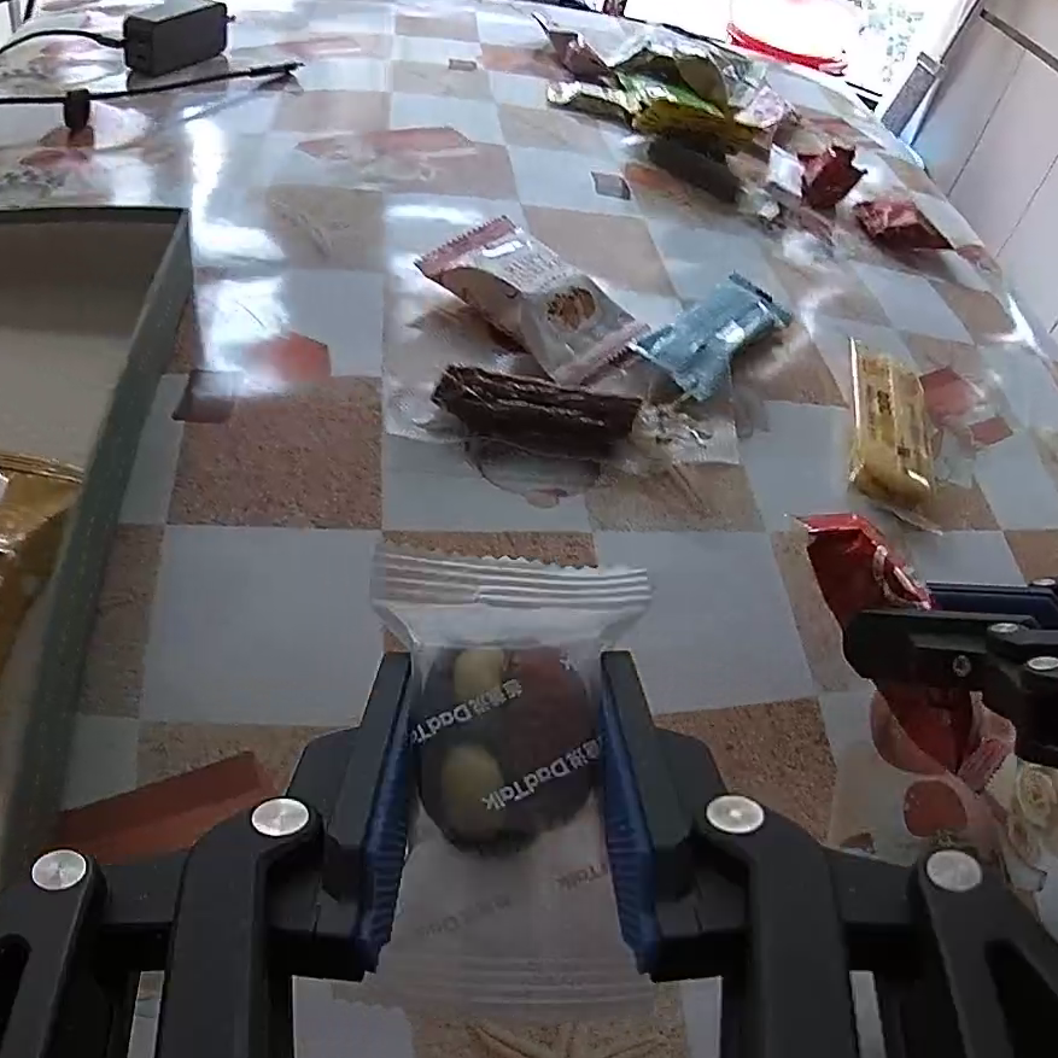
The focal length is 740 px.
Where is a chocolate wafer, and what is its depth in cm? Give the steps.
Position in the image: (533, 403)
Edges: (432, 392), (630, 433)
Apparent size = sqrt((630 - 432)^2 + (433 - 392)^2) = 202 px
True size: about 6.8 cm
Depth = focal length * true size / apparent size = 740 * 6.8 / 202 = 24.9 cm
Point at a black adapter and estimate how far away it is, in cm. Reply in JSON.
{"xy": [175, 28], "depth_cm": 37.2}
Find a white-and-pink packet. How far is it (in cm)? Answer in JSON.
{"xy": [533, 296], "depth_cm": 26.8}
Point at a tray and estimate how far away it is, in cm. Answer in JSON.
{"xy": [135, 390], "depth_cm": 20.4}
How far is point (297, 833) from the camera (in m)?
0.074
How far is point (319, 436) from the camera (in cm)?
23.5
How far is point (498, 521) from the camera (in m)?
0.228
